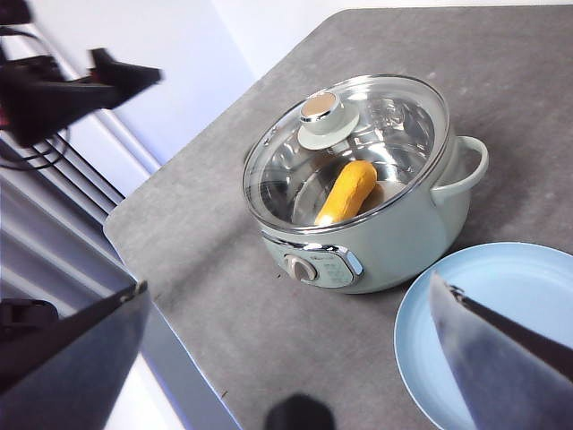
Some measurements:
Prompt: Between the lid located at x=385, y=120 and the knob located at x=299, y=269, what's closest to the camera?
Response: Depth-wise, of the lid located at x=385, y=120 and the knob located at x=299, y=269, the nearer is the knob.

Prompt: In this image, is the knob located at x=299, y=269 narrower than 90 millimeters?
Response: Yes

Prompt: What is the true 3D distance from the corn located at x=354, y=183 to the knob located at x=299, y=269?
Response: The knob located at x=299, y=269 lies at a distance from the corn located at x=354, y=183 of about 125 millimeters.

